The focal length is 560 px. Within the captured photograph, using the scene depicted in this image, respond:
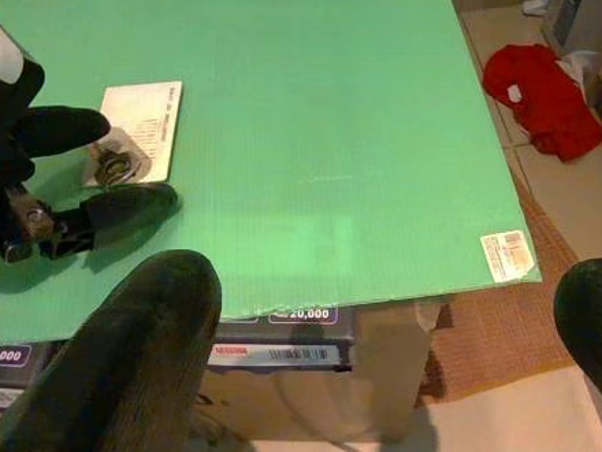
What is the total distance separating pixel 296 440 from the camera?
775 millimetres

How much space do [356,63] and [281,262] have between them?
0.506 ft

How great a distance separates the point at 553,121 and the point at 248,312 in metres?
0.85

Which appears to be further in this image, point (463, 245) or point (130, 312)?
point (463, 245)

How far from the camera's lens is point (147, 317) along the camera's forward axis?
0.08 metres

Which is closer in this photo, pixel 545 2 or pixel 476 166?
pixel 476 166

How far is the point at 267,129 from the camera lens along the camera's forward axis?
0.35 metres

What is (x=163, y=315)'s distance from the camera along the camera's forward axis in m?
0.08

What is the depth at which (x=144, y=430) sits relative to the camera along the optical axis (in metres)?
0.07

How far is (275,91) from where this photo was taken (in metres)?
0.36

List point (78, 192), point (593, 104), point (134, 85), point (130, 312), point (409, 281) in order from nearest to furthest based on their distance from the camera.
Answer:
point (130, 312) → point (409, 281) → point (78, 192) → point (134, 85) → point (593, 104)

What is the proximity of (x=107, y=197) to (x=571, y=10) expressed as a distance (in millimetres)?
956

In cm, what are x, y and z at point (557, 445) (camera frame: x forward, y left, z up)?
(74.8, -36.6, -31.5)

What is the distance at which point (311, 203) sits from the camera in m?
0.32

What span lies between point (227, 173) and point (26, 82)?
0.13 metres

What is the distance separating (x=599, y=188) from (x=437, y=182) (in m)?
0.74

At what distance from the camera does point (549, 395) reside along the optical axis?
78.3cm

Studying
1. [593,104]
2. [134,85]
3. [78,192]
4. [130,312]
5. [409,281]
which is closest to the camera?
[130,312]

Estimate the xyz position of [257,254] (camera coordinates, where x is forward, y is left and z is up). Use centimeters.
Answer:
(30.1, 2.3, -1.6)

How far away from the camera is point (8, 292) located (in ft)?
0.99

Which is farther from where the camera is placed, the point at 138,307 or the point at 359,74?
the point at 359,74

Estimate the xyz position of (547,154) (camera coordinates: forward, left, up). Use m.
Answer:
(0.956, -0.442, 0.129)

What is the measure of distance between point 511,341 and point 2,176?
0.76 meters
